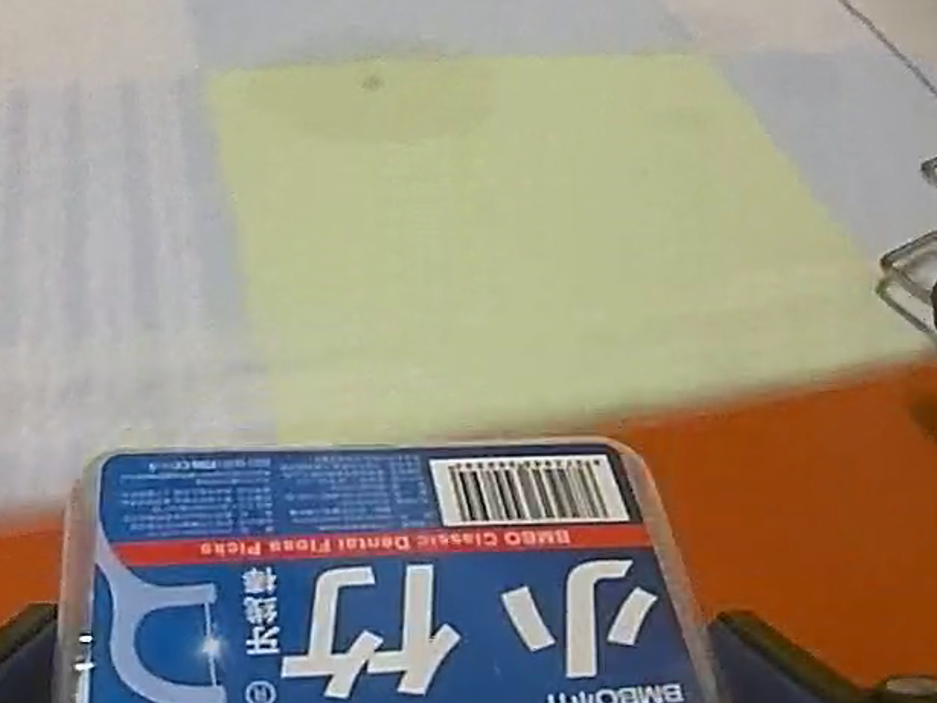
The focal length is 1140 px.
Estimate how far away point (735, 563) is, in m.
0.20
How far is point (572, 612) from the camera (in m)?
0.14
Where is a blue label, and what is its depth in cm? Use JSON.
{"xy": [284, 595], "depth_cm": 13.6}
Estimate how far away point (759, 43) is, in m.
0.34
